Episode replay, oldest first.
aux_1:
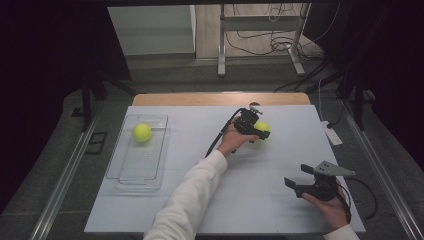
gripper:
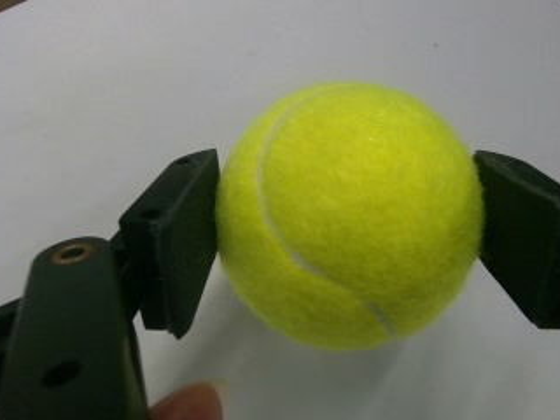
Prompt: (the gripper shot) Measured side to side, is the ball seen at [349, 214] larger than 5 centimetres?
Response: yes

